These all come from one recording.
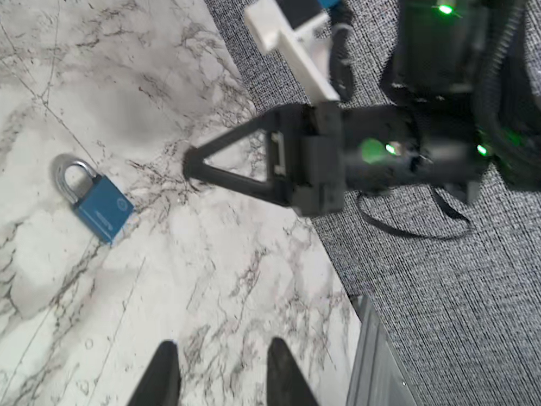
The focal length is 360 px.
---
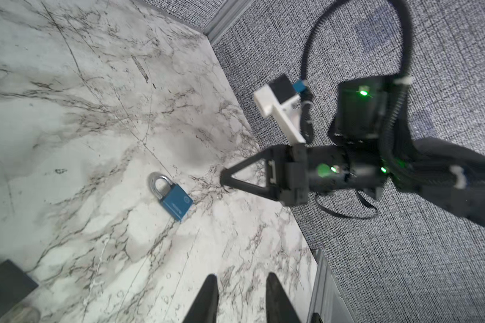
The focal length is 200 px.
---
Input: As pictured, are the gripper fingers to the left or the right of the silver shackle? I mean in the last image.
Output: right
